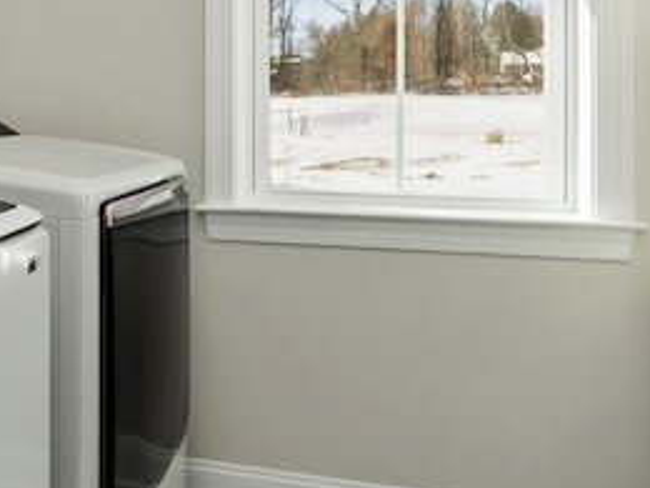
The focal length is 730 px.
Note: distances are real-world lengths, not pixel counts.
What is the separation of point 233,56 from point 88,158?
628mm

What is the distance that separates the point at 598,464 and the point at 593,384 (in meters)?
0.20

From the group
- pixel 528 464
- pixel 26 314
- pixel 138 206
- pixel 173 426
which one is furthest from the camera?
pixel 528 464

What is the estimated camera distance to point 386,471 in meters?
2.18

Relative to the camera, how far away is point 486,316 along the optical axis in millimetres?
2087

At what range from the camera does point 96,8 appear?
79.4 inches

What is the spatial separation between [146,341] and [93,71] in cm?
91

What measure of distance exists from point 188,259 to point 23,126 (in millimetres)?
687

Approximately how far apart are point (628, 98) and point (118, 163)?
1.26 meters

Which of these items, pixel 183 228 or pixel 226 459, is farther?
pixel 226 459

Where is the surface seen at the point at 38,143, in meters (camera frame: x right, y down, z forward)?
(-0.71, -0.24, 1.73)

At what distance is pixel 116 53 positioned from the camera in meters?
2.04

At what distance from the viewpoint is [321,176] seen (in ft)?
7.21

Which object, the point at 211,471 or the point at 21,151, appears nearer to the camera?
the point at 21,151

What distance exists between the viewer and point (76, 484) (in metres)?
1.32

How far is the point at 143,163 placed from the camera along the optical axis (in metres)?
1.61

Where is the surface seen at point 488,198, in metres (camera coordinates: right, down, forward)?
(0.43, -0.14, 2.16)

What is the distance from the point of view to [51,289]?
1.25 meters

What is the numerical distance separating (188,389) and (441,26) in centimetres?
122

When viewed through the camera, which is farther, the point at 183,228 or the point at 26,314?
the point at 183,228

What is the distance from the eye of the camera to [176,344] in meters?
1.80

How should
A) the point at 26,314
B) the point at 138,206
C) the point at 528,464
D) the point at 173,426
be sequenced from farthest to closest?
the point at 528,464 > the point at 173,426 > the point at 138,206 > the point at 26,314

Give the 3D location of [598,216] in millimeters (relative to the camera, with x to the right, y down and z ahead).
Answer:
(662, -86, 2023)
